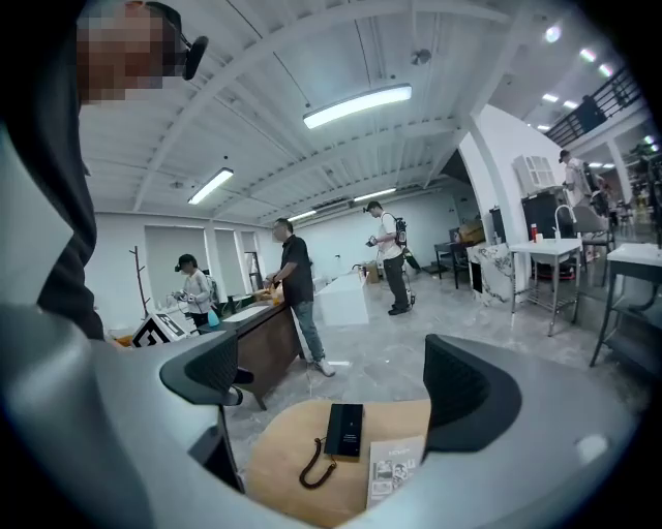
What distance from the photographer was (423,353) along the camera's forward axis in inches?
47.78

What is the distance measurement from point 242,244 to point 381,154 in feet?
14.192

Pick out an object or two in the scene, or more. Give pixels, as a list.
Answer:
- curled cord (307, 485)

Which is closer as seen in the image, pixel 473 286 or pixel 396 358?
pixel 396 358

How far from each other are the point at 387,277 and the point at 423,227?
3.182m

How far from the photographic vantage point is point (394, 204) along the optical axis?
14.689 feet

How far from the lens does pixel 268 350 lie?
3.786 ft

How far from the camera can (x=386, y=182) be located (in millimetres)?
3621

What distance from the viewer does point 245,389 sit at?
0.878 metres

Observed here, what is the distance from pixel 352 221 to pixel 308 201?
4.827 feet

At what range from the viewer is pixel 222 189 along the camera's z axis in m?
2.524

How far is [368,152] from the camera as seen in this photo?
8.320ft

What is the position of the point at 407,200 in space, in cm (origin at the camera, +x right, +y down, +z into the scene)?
(238.1, -174.4, 435.5)

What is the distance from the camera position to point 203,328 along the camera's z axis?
985 mm

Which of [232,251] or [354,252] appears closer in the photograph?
[232,251]

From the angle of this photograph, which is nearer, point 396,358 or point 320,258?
point 396,358

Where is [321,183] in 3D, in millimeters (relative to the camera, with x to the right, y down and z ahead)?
(-200, -1755, 3474)

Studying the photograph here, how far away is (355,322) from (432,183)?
4.429 metres
